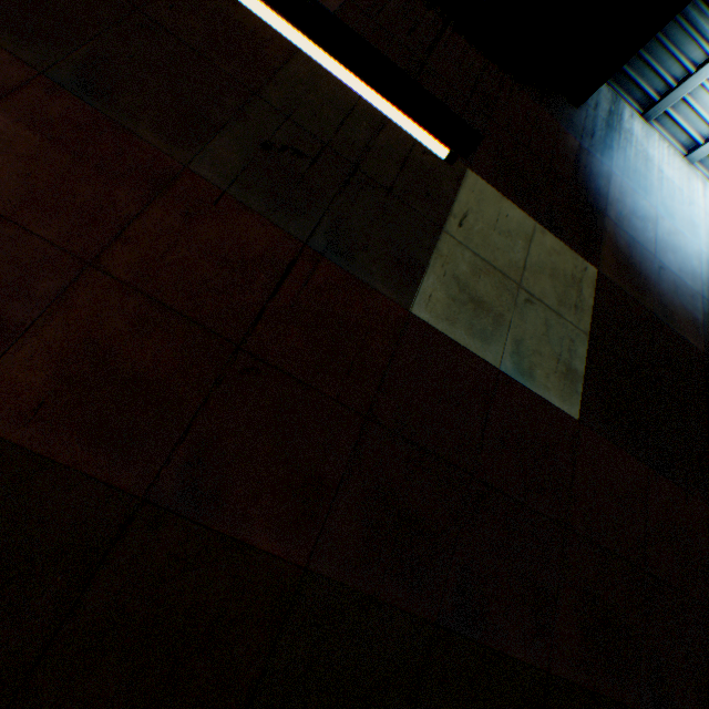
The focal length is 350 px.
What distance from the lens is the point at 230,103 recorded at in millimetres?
4312

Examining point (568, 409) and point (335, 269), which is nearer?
point (335, 269)

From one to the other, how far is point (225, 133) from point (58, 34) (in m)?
1.81

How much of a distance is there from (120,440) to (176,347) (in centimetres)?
91

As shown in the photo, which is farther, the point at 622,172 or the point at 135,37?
the point at 622,172

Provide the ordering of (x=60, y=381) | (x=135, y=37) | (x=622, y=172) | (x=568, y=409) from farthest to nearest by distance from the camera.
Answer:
(x=622, y=172), (x=568, y=409), (x=135, y=37), (x=60, y=381)

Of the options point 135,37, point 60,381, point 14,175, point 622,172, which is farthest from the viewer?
point 622,172

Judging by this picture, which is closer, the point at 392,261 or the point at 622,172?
the point at 392,261

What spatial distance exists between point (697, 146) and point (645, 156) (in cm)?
235

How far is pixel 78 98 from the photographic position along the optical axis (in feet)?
11.8

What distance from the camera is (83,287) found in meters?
3.15

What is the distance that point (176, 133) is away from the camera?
12.9 feet

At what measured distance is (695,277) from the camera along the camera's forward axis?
7797 millimetres

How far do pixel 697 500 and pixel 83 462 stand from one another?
27.2 feet

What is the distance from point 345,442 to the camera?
145 inches

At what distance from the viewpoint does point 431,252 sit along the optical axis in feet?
16.1

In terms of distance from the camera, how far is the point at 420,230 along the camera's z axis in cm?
495

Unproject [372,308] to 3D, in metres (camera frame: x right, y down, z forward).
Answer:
(0.22, -0.56, 4.28)

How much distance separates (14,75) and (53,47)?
557 mm

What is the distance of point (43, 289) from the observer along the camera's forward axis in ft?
9.95

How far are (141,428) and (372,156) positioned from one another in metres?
4.45

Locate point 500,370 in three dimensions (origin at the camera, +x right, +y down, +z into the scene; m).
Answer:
(1.97, 0.22, 4.80)

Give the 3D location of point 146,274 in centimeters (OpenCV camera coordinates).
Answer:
(-199, -77, 339)
